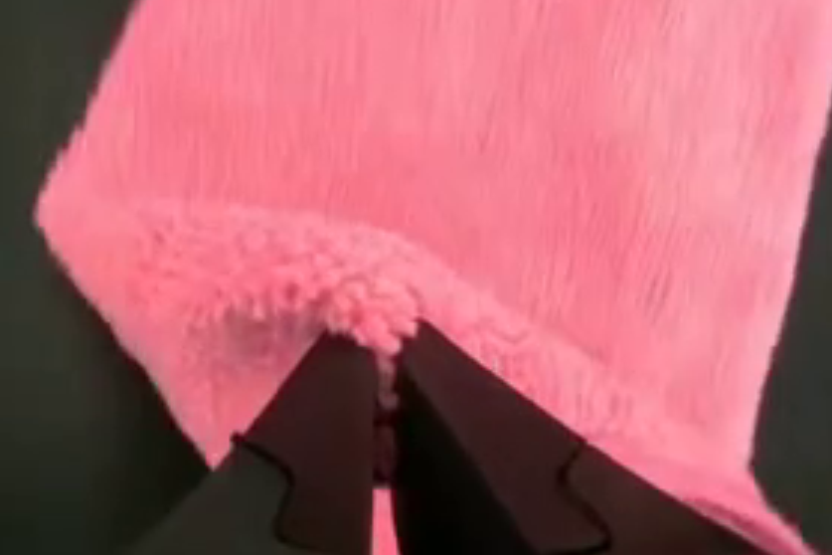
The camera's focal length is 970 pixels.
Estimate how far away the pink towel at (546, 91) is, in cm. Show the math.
True size ≈ 15.7 cm
Edges: (115, 56), (825, 115)
Size in pixels = √((825 − 115)² + (115 − 56)²) = 712 px
Depth = focal length × true size / size in pixels = 970 × 15.7 / 712 = 21.4 cm
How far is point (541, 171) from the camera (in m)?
0.204
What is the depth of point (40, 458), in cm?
18.7
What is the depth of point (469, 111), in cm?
20.6
